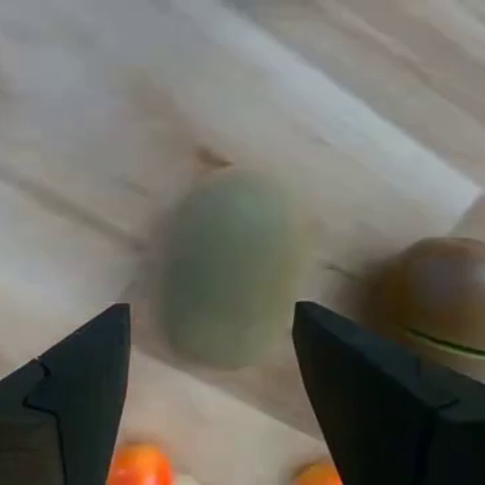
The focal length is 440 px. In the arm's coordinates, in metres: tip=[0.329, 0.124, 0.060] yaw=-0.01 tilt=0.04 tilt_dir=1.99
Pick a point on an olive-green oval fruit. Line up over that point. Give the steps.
Olive-green oval fruit: at (229, 266)
Going straight down, the gripper lands at: (208, 234)
Offset right in the picture ≈ 0.009 m
Offset up in the picture ≈ -0.013 m
Picture right, in the arm's axes = (cos(yaw), sin(yaw)) = (cos(-0.01), sin(-0.01)) = (1.000, -0.010)
Picture up, in the arm's axes = (-sin(yaw), cos(yaw)) = (0.010, 1.000)
Move = offset right * picture right + offset up * picture up = 0.009 * (1.000, -0.010) + (-0.013) * (0.010, 1.000) = (0.009, -0.013) m
New position = tip + move = (0.329, 0.124) + (0.009, -0.013) = (0.338, 0.111) m
Length of the move = sqrt(0.009^2 + (-0.013)^2) = 0.016 m
Lined up to begin with (within 0.02 m)? 0.016 < 0.02, so yes
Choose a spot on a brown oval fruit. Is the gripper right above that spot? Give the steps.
Brown oval fruit: at (454, 299)
Going straight down, the gripper lands at: (208, 234)
Offset right in the picture ≈ 0.083 m
Offset up in the picture ≈ -0.013 m
Picture right, in the arm's axes = (cos(yaw), sin(yaw)) = (cos(-0.01), sin(-0.01)) = (1.000, -0.010)
Picture up, in the arm's axes = (-sin(yaw), cos(yaw)) = (0.010, 1.000)
Move = offset right * picture right + offset up * picture up = 0.083 * (1.000, -0.010) + (-0.013) * (0.010, 1.000) = (0.083, -0.014) m
New position = tip + move = (0.329, 0.124) + (0.083, -0.014) = (0.412, 0.110) m
Length of the move = sqrt(0.083^2 + (-0.014)^2) = 0.084 m
Lined up (within 0.02 m)? 0.084 >= 0.02, so no
